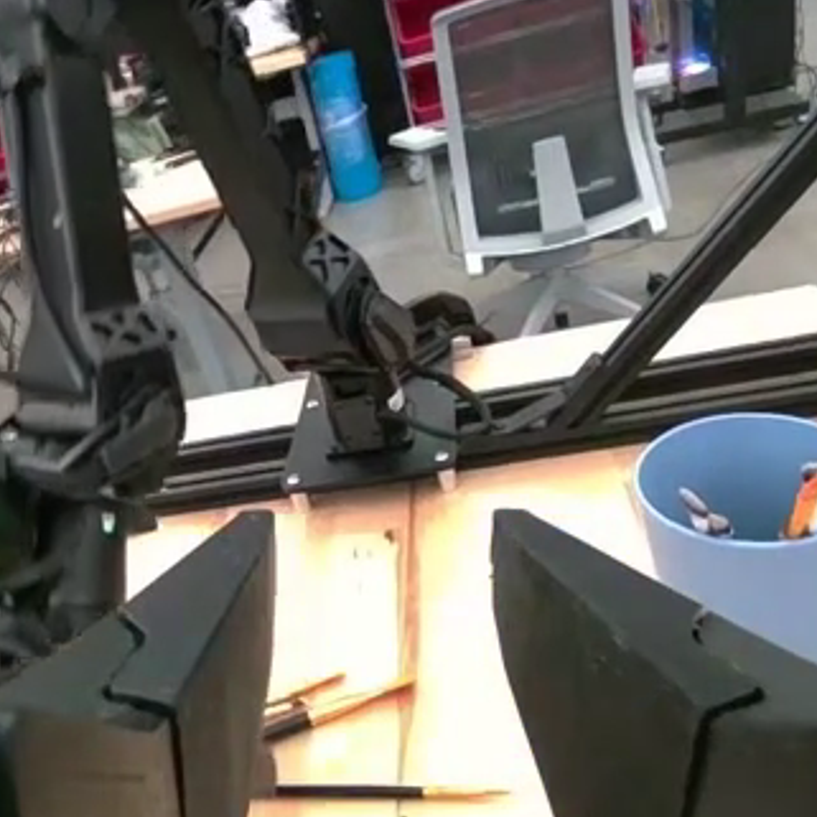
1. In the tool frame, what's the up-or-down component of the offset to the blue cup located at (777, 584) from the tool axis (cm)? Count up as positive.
-10.3
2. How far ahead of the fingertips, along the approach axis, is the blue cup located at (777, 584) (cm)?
15.8
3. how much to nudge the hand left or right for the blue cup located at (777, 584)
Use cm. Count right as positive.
+15.6
